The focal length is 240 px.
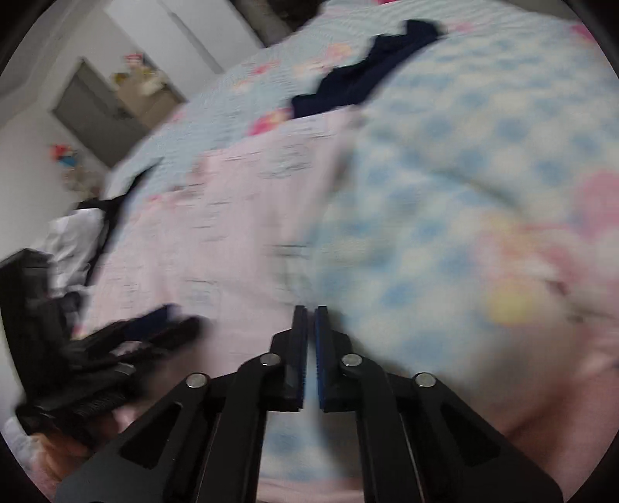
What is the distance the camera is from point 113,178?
3.653 ft

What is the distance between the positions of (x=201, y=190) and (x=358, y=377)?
10.95 inches

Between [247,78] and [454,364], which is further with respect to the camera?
[247,78]

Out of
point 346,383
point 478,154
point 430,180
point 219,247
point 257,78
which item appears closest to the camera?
point 346,383

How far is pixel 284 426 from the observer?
0.100m

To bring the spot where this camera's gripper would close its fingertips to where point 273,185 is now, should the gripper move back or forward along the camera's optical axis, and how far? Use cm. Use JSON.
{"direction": "forward", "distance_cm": 5.1}

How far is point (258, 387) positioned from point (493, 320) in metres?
0.092

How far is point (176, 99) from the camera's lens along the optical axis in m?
1.525

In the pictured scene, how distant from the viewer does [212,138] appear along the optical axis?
412mm

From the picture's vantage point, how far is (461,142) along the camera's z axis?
10.6 centimetres

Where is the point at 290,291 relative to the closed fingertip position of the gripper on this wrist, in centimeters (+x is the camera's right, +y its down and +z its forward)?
(-1.1, -1.6, 0.2)

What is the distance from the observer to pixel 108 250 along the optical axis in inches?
17.43

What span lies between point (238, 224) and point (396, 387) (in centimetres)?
15.6

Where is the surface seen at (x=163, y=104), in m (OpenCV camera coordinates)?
(-1.279, -1.316, 1.519)

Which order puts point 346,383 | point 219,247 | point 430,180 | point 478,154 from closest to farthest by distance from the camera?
point 346,383 → point 478,154 → point 430,180 → point 219,247

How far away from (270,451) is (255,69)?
3.175ft

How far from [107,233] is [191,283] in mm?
500

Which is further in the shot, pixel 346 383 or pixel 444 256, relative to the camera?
pixel 444 256

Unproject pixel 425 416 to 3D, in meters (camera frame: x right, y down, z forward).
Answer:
(0.034, 0.047, 0.051)

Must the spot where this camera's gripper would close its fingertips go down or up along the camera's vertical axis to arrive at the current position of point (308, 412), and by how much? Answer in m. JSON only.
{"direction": "down", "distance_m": 0.042}

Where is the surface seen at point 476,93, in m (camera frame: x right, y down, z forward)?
(0.101, -0.096, 0.092)

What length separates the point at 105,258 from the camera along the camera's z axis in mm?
419

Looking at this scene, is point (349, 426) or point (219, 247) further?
point (219, 247)

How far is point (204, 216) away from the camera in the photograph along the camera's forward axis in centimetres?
22.3

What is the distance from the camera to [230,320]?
0.465 feet

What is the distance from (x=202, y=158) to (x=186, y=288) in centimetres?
22.3

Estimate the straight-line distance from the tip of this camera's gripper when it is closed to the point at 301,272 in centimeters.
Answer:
2.7
